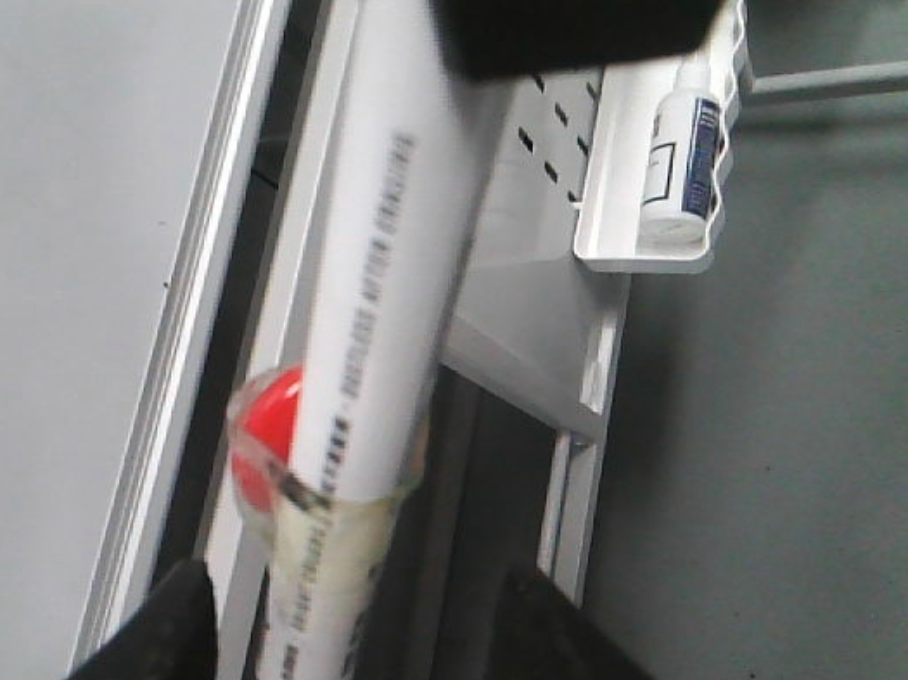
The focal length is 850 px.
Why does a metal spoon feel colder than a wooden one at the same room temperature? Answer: Metal conducts heat away from your hand faster than wood does.
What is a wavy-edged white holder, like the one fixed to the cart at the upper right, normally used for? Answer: Holding small items
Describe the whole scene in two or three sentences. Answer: A long white tube with printed text, with a red round item and clear tape around its lower part, runs through the view close to the camera. Behind it are a white frame with a slotted panel and a wavy-edged holder containing a white bottle, above a grey-green floor. A pale flat surface with a ridged metallic edge fills the left side, and blurry dark shapes show at the top and bottom edges.
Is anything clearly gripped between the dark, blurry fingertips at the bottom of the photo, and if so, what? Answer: Nothing clearly gripped
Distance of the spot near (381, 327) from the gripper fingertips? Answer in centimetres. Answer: 4.8 centimeters.
